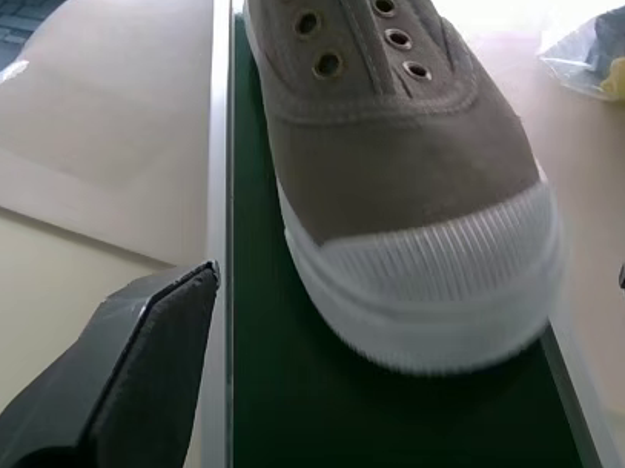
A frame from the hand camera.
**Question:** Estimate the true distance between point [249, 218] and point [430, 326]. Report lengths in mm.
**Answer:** Roughly 61 mm

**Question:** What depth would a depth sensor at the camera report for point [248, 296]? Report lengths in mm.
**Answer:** Roughly 144 mm

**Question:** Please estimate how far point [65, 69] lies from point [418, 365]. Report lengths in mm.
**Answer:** Roughly 266 mm

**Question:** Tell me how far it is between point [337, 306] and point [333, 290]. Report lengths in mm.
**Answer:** Roughly 3 mm

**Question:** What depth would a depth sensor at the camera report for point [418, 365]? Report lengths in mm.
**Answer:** Roughly 125 mm

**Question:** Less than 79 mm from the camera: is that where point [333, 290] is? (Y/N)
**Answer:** N

